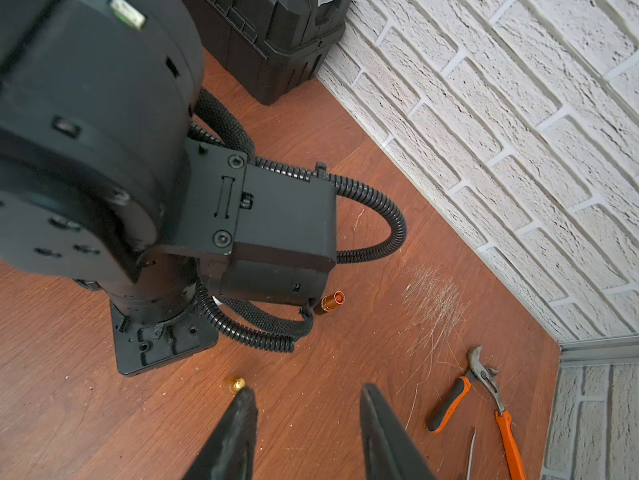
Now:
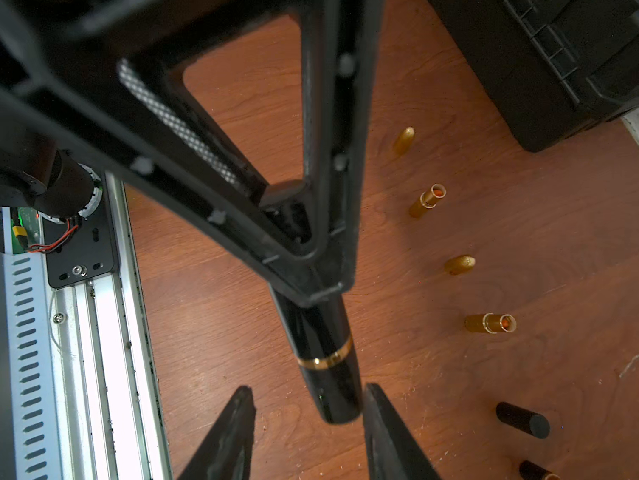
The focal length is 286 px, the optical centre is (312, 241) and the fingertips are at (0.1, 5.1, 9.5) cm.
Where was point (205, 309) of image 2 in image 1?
out of view
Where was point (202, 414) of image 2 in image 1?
[5, 415]
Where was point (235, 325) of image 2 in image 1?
[21, 314]
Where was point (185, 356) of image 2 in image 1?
out of view
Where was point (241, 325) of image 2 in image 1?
[30, 311]
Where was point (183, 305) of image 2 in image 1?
out of view
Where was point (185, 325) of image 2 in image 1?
out of view
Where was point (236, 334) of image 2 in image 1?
[26, 322]
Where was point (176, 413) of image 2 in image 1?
out of view
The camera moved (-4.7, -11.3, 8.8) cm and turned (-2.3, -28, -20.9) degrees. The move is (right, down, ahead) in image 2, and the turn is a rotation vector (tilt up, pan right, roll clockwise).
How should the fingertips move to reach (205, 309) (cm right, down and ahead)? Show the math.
In image 1: out of view, so can't triangulate
Depth by eye ≈ 31.9 cm
Right of the camera ≈ -11.9 cm
Down from the camera ≈ 7.1 cm
From the fingertips = (right, down, depth) - fingertips = (-11.9, 7.1, 31.9) - (0.1, 5.1, 9.5) = (-12.0, 2.0, 22.4) cm
Between the fingers? no
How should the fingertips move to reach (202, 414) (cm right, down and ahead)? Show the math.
In image 1: (5, 415)
Lens distortion: small
Corrected for the turn = (5, 415) rotated by (2.3, 28, 20.9) degrees = (190, 288)
Disparity in y = 288 - 414 = -126 px
Pixels from centre = 288 - 241 = 47 px
Depth = (focal length × move down - pixels from centre × move ahead) / disparity = (286 × (-11.3) - 47 × 8.8) / (-126) = (-3231.8 - 413.6) / (-126) = -3645.4 / (-126) = 28.9 cm
Right of the camera ≈ -11.1 cm
Down from the camera ≈ 16.4 cm
From the fingertips = (right, down, depth) - fingertips = (-11.1, 16.4, 28.9) - (0.1, 5.1, 9.5) = (-11.2, 11.3, 19.4) cm
Between the fingers? no
